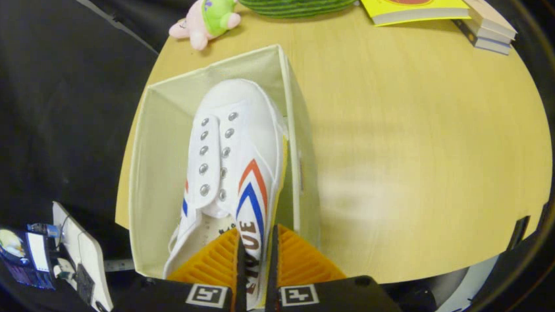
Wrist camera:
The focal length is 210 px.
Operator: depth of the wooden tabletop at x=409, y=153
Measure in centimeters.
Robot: Approximately 28.0 cm
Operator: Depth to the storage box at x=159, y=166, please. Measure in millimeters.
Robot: Approximately 255 mm
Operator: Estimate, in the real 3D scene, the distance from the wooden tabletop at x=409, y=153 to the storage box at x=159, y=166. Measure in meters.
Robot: Approximately 0.364 m
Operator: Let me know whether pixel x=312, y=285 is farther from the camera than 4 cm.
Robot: Yes
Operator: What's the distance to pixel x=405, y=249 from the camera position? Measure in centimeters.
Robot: Approximately 24.3 cm
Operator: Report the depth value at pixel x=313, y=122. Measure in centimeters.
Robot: Approximately 33.9 cm
